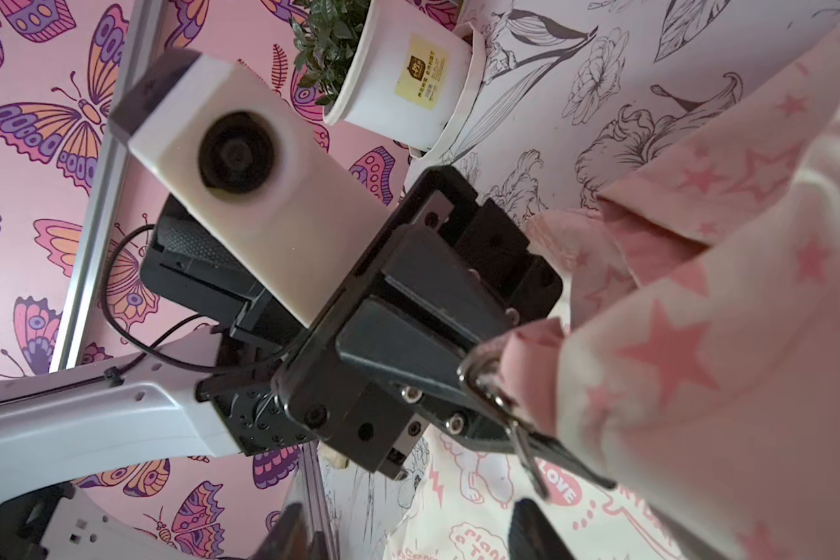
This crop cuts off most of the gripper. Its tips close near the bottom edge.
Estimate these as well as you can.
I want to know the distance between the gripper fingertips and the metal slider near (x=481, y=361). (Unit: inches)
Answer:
1.5 in
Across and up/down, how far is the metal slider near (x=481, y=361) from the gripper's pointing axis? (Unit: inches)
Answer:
right: 0.5 in, up: 1.4 in
